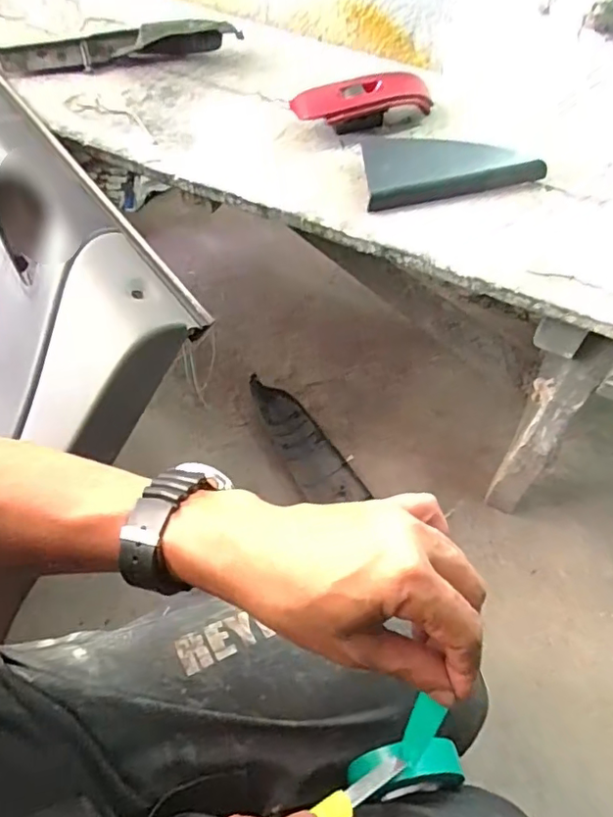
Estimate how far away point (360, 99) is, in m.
0.584
